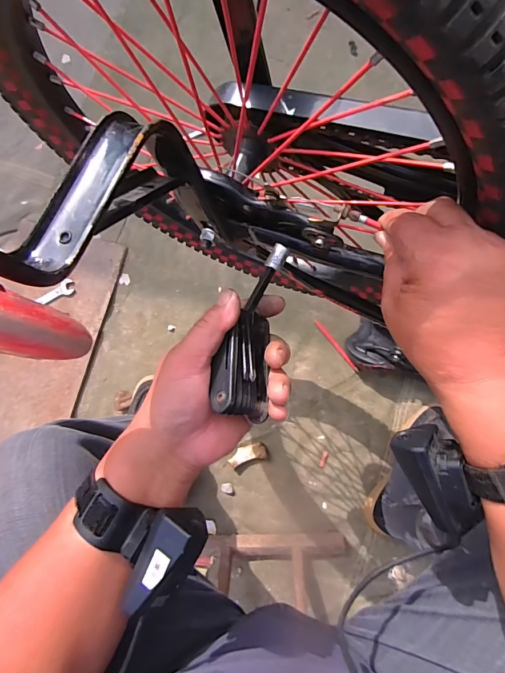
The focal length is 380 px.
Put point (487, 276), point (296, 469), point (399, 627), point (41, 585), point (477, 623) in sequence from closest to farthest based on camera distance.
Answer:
point (487, 276) → point (41, 585) → point (477, 623) → point (399, 627) → point (296, 469)

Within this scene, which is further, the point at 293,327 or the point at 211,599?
the point at 293,327

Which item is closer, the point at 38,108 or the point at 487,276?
the point at 487,276

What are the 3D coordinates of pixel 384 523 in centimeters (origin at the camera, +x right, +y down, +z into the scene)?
(24.4, 34.6, 70.7)

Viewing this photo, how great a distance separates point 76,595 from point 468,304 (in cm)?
30.7

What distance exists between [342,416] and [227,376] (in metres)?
0.58

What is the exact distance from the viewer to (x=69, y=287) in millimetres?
841

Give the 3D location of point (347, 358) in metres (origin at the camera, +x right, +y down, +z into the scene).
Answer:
(0.200, 0.046, 0.799)

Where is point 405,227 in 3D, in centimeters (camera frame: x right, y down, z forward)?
(9.8, -7.0, 24.3)

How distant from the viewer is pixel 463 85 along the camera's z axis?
171 millimetres

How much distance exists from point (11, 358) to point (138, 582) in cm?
73.6

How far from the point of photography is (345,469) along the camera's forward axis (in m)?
0.77

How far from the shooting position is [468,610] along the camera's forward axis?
336mm

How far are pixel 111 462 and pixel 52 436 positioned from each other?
12.7 cm

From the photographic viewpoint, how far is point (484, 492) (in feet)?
0.77

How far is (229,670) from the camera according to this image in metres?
0.27

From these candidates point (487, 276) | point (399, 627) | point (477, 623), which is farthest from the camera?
point (399, 627)

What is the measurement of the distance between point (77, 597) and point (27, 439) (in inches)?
6.30

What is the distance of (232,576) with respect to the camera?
75.2 cm

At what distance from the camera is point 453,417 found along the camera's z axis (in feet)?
0.79

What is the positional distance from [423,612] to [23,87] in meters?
0.62

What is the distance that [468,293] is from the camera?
0.22 m

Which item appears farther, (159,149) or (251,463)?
(251,463)
